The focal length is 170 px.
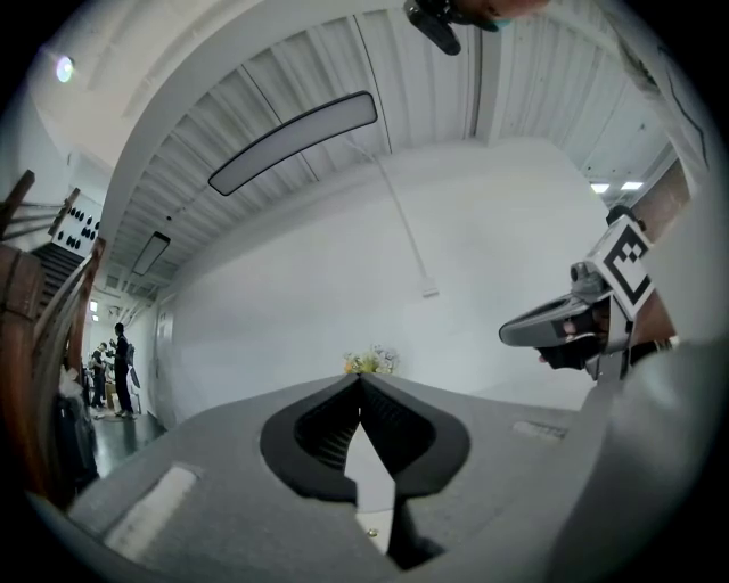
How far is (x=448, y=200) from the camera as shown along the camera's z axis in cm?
104.7

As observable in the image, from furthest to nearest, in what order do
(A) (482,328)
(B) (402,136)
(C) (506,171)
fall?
(B) (402,136), (C) (506,171), (A) (482,328)

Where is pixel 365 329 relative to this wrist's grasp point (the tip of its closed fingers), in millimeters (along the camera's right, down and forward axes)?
(6, 175, 840)

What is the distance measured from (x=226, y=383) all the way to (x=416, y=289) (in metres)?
1.665

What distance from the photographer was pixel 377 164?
52.24 inches

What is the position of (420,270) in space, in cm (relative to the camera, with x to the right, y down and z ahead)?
(33.8, -10.8, 96.2)

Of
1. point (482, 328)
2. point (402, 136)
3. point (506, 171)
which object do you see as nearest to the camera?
point (482, 328)

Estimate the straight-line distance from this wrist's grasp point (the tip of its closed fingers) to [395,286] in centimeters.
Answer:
88.6

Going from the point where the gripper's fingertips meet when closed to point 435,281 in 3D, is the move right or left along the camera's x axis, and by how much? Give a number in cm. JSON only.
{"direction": "right", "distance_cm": 40.2}

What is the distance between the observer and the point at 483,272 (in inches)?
33.84

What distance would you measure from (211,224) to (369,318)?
84.41 inches

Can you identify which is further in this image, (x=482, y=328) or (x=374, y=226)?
(x=374, y=226)

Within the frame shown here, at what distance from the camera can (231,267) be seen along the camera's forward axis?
1478 mm

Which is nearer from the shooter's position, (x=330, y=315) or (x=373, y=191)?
(x=330, y=315)

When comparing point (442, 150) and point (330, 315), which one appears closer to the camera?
point (330, 315)

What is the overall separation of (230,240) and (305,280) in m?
1.283

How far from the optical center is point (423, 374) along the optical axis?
0.797 m

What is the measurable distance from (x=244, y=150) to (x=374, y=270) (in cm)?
111.8

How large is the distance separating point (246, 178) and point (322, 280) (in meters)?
0.906

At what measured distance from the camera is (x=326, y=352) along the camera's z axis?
97.2 centimetres

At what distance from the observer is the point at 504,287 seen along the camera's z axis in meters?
0.804

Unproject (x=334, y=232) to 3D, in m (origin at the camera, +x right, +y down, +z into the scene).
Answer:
(-0.205, -0.411, 1.210)

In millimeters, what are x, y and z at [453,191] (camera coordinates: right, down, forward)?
(657, -701, 1056)

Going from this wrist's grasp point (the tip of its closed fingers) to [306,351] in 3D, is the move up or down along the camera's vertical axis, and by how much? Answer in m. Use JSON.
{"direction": "down", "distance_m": 0.334}

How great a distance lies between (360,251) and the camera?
1.105 meters

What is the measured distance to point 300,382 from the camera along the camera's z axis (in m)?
0.959

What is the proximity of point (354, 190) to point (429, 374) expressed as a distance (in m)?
1.395
